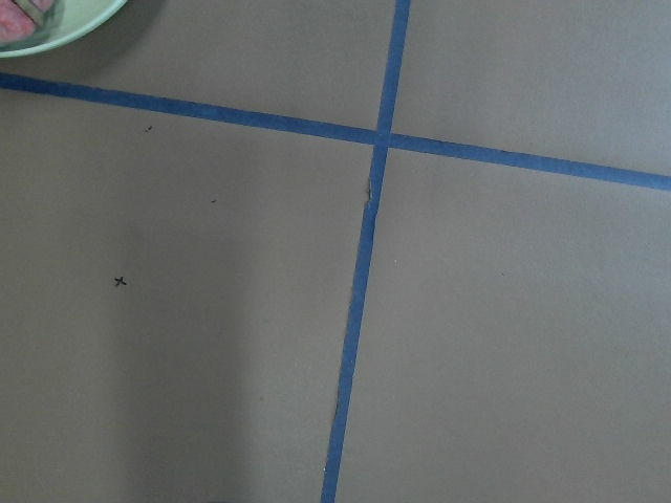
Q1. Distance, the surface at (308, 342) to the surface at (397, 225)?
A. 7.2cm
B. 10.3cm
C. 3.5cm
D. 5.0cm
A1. B.

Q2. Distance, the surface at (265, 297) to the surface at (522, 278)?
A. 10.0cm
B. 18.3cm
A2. B.

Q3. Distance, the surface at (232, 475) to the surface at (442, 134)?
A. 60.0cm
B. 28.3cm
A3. B.

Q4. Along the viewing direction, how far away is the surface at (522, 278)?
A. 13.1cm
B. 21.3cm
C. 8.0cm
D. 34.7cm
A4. D.

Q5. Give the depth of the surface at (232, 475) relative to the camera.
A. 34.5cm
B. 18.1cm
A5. A.

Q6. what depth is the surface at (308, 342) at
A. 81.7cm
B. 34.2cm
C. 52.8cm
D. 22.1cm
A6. B.

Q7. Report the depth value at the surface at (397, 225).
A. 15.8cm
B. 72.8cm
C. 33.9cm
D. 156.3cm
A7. C.

